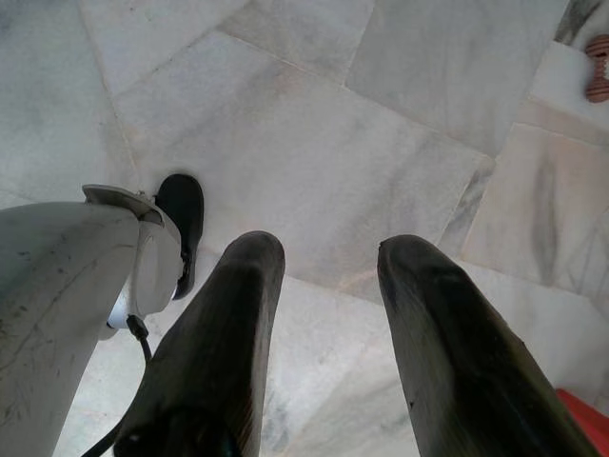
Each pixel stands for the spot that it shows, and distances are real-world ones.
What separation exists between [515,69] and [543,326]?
0.51 metres

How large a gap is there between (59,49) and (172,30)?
0.534 ft

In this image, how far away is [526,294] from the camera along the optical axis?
0.76 meters

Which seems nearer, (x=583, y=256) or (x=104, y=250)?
(x=104, y=250)

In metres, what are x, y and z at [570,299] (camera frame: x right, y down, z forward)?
(0.547, 0.162, 0.784)

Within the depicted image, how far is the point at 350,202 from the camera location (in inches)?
25.98

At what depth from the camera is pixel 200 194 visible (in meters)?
0.61

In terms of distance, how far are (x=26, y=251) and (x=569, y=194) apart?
85.6cm

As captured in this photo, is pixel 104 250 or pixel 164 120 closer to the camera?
pixel 104 250

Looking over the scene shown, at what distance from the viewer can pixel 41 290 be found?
0.14 m

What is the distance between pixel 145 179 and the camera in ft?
1.98

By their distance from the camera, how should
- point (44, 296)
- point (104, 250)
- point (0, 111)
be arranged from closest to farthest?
1. point (44, 296)
2. point (104, 250)
3. point (0, 111)

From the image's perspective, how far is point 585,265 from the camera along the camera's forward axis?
0.78 m

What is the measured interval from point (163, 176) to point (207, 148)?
84mm

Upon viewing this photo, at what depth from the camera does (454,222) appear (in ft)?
2.30

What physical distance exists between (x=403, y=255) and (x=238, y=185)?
559 mm

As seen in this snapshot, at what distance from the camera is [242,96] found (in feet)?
1.99

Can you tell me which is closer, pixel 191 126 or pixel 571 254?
pixel 191 126

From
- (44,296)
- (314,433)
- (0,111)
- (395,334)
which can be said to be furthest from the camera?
(314,433)

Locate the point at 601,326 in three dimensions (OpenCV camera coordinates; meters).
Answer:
(0.637, 0.226, 0.817)

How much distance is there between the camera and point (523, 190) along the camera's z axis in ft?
2.35

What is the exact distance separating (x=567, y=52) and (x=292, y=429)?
841mm

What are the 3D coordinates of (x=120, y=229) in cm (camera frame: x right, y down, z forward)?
(-10.6, 0.5, 22.1)
